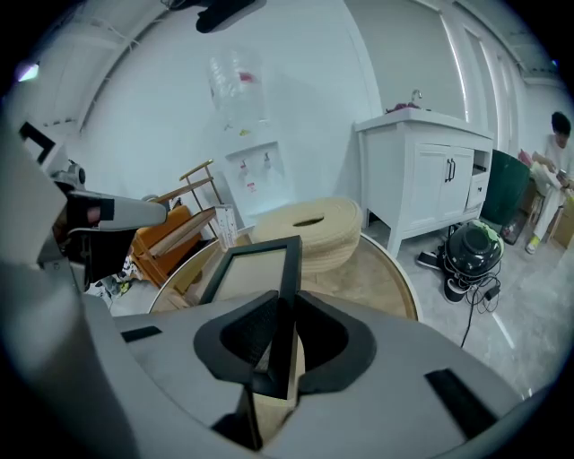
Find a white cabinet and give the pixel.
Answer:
(431,170)

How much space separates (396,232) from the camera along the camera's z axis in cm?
62.3

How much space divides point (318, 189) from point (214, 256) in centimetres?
84.6

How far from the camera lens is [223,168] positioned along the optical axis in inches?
22.00

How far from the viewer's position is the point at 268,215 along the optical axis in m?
0.31

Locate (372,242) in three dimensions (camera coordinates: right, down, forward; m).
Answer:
(0.198, 0.042, 0.287)

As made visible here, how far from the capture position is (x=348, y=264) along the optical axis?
0.890 feet

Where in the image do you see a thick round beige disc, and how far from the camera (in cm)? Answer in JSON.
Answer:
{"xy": [314, 228], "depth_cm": 23.2}

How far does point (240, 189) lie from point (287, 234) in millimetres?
484

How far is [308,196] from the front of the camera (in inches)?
40.71

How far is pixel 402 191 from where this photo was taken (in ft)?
1.70

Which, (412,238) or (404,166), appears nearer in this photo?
(404,166)

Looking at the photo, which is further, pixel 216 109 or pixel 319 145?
pixel 319 145

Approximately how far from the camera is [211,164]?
0.98 m

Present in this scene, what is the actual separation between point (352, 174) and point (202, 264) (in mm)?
1066

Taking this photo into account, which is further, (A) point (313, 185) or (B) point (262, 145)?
(A) point (313, 185)

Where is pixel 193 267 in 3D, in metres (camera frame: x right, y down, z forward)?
(-0.306, 0.141, 0.382)

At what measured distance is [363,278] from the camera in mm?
237

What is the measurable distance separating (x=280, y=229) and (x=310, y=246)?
7.0 centimetres
